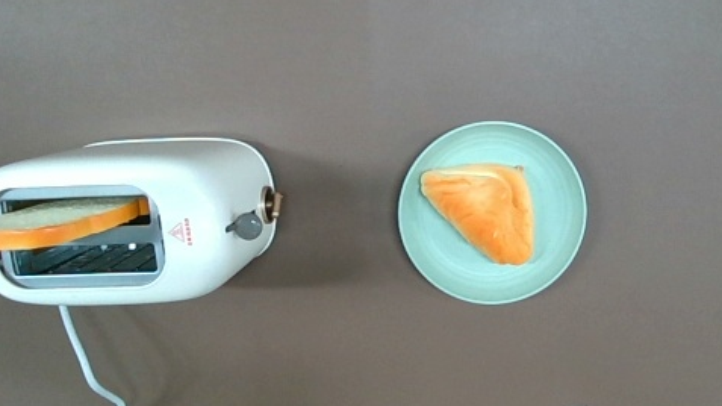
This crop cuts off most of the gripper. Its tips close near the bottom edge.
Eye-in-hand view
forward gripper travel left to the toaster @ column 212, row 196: 33.9 cm
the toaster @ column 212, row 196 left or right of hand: Left
